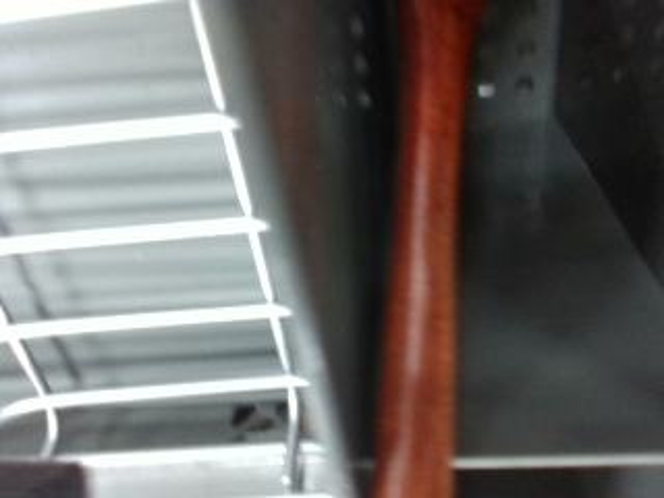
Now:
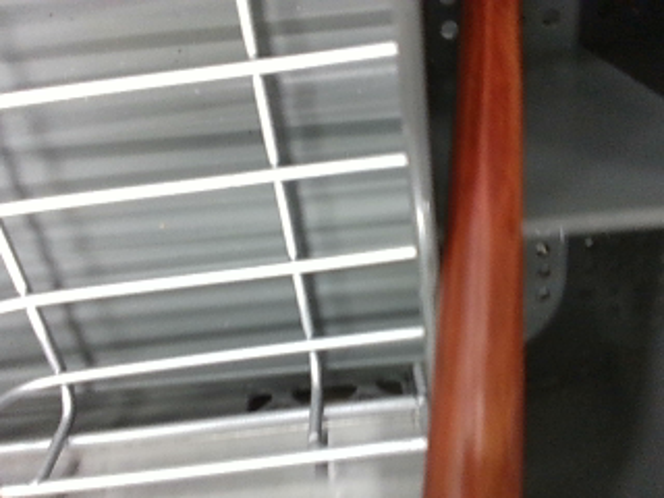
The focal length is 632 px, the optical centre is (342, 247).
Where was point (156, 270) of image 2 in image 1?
[137, 297]
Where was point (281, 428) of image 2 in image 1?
[257, 461]
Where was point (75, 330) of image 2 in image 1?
[59, 347]
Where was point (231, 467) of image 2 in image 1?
out of view
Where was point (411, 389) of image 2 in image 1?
hidden
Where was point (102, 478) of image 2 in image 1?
out of view
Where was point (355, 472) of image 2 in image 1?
out of view
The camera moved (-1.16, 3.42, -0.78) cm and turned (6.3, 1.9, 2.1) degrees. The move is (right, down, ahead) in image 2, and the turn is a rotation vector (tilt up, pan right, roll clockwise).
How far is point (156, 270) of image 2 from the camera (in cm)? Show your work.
In image 1: (137, 297)
Lens distortion: small
Corrected for the turn = (137, 297) rotated by (-6.3, -1.9, -2.1) degrees = (113, 377)
Disparity in y = 377 - 270 = 107 px
Pixels from centre = 377 - 247 = 130 px
Depth = (focal length · move down - pixels from centre · move ahead) / disparity = (632 · 3.42 - 130 · (-0.78)) / 107 = (2161.44 - (-101.4)) / 107 = 2262.84 / 107 = 21.1 cm
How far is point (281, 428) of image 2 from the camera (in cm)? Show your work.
In image 1: (257, 461)
Lens distortion: small
Corrected for the turn = (257, 461) rotated by (-6.3, -1.9, -2.1) degrees = (241, 547)
Disparity in y = 547 - 428 = 119 px
Pixels from centre = 547 - 247 = 300 px
Depth = (focal length · move down - pixels from centre · move ahead) / disparity = (632 · 3.42 - 300 · (-0.78)) / 119 = (2161.44 - (-234)) / 119 = 2395.44 / 119 = 20.1 cm
